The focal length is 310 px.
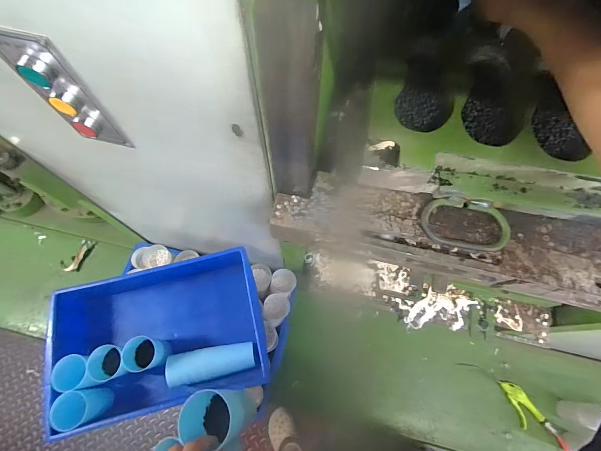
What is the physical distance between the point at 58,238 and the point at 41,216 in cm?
9.3

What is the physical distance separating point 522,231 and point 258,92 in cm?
35.2

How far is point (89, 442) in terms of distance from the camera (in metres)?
1.270

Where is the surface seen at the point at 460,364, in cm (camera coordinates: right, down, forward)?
(48.4, 42.1, 94.0)

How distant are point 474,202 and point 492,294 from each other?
0.421 meters

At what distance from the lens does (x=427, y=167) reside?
1.148 ft

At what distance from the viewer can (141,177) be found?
0.614m

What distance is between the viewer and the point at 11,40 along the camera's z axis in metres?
0.262

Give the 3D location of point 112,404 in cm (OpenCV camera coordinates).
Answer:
(-40.6, 38.5, 66.7)

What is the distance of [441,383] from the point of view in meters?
0.924

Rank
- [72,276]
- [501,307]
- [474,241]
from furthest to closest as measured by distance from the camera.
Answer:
1. [72,276]
2. [501,307]
3. [474,241]

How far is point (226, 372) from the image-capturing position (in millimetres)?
664

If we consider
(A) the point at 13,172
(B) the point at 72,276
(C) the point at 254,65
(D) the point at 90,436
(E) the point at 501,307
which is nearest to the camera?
(C) the point at 254,65

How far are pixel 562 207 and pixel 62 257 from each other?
1347 millimetres

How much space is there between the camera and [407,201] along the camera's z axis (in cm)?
39.4

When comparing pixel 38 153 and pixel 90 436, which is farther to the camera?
pixel 90 436

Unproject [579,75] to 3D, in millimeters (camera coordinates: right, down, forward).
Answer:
(251, -135, 279)

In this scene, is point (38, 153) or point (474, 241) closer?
point (474, 241)

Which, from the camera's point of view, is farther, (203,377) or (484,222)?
(203,377)

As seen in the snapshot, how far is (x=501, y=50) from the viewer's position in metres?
0.424

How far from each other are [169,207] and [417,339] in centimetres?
80.9

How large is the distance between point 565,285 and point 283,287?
56.9cm

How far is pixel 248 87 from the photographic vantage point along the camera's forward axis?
25.1 cm
